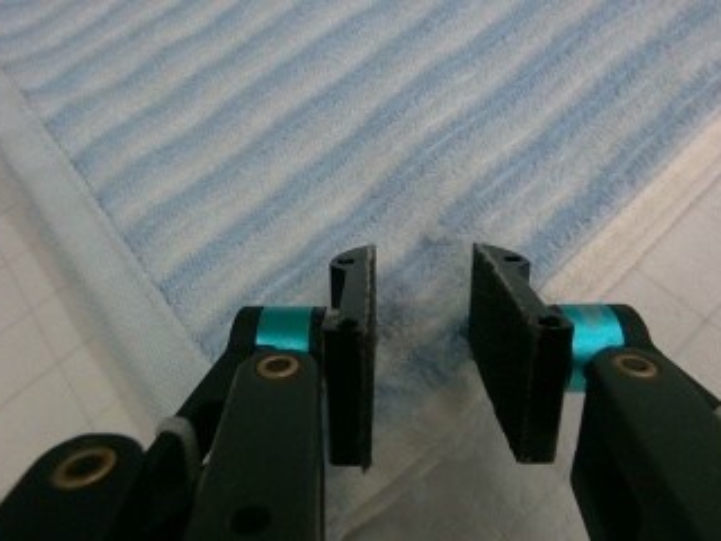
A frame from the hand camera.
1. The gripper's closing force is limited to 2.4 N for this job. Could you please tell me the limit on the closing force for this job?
2.4 N
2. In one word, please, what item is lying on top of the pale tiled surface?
Towel
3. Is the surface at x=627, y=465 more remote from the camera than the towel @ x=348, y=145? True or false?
False.
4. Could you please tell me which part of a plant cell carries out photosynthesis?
The chloroplast
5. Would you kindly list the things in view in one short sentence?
A blue and white striped towel lies on a pale tiled surface, with a black gripper in front.
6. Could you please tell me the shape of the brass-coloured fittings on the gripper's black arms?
Round, like rings
